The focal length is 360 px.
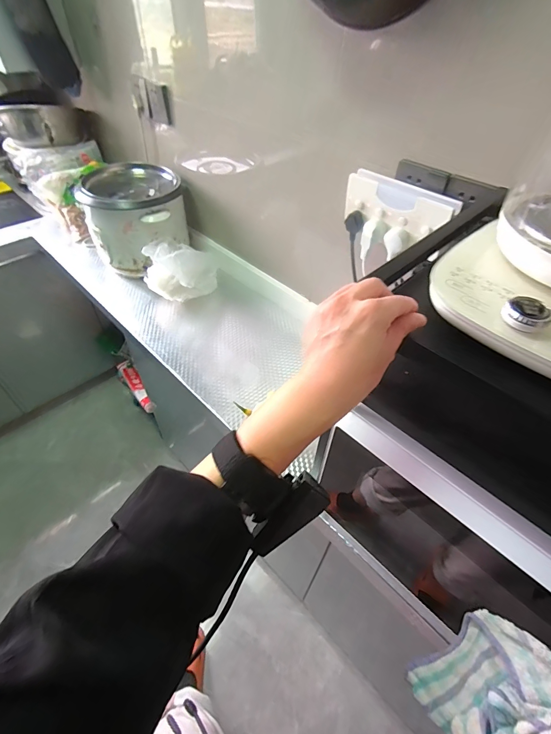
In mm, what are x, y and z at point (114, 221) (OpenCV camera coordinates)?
(-408, -368, 898)

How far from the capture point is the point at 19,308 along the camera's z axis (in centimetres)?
140.7

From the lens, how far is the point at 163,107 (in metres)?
0.919

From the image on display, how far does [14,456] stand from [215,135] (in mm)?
1483

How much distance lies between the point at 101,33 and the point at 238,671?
1.880m

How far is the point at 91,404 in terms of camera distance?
1.635 m

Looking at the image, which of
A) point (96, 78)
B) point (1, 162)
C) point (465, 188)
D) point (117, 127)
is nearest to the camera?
point (465, 188)

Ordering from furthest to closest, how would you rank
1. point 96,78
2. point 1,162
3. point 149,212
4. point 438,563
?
point 1,162, point 96,78, point 438,563, point 149,212

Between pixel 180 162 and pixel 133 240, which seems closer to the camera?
pixel 133 240

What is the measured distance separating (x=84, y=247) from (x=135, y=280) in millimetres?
304

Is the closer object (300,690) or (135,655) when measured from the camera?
(135,655)

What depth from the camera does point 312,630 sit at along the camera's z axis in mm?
1101

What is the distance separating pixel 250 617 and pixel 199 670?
0.195 meters

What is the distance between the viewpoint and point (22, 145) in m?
1.181

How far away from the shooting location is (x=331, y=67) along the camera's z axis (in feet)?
4.419

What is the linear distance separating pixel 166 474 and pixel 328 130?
163.7 centimetres

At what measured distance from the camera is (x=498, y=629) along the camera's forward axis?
0.766 feet

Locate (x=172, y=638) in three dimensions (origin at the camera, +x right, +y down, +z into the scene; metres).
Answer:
(-0.065, 0.172, 0.225)

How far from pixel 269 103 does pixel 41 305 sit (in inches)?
64.94

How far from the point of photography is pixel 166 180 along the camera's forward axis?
1.000 metres

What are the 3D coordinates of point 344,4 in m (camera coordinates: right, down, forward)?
(0.089, -0.470, 0.461)

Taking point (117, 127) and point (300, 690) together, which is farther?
point (117, 127)

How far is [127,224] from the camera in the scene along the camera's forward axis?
0.903m
